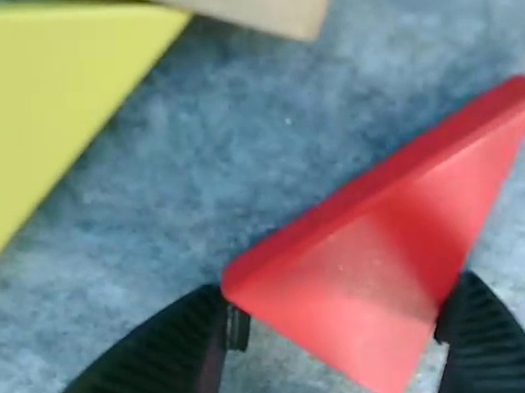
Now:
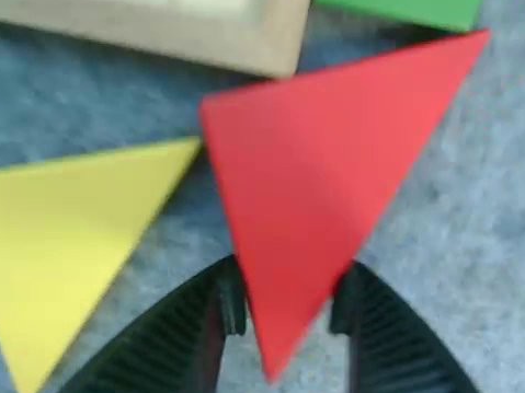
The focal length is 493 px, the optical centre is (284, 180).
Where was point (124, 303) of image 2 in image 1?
[77, 209]
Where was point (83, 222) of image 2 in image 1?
out of view
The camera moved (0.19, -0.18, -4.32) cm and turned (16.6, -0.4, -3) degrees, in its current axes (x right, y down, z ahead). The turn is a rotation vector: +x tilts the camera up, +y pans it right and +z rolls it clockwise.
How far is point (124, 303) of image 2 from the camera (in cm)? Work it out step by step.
Same point in image 1: (77, 209)
Lens distortion: small
Corrected for the turn = (77, 209) rotated by (-16.6, 0.4, 3) degrees = (64, 347)
Disparity in x = 64 - 124 = -60 px
Pixels from centre = 64 - 284 = -220 px
Depth = (focal length × move right - pixels from centre × move ahead) / disparity = (493 × 0.19 - (-220) × (-4.32)) / (-60) = (93.67 - 950.4) / (-60) = -856.73 / (-60) = 14.3 cm
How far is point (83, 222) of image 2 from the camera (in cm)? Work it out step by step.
Same point in image 1: out of view, so can't triangulate
Estimated depth ≈ 12.7 cm
